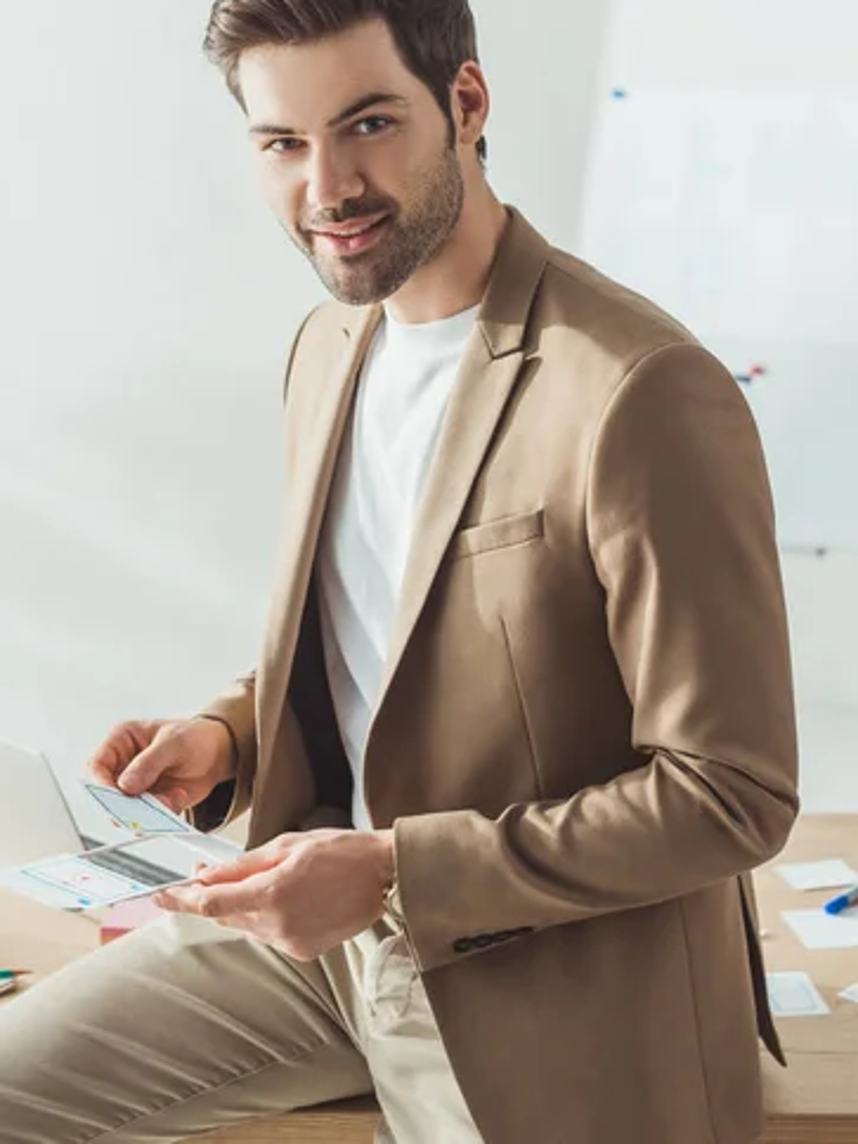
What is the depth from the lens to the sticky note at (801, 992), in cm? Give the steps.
Edge pixels: (770, 1007), (829, 1007)
True size across the view: about 6.5 cm
Size in the image = 829 - 770 = 59 px
Focal length: about 1650 px
Depth = focal length * true size / size in the image = 1650 * 6.5 / 59 = 181.8 cm
